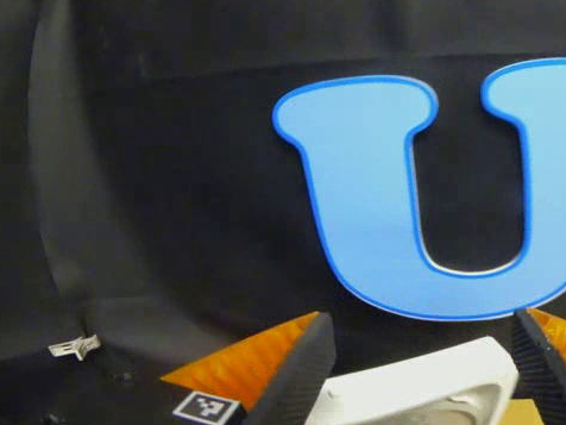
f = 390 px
Tell me: pixel (177,11) or pixel (233,307), which is nearer the camera?
(A) pixel (233,307) (B) pixel (177,11)
Answer:
B
How far does pixel (509,151) lie from the point of view of this shot?
(A) 15.0 cm (B) 29.2 cm
Answer:
B
How far from the camera would you say pixel (538,276) is?
(A) 32.7 cm (B) 22.5 cm
Answer:
A
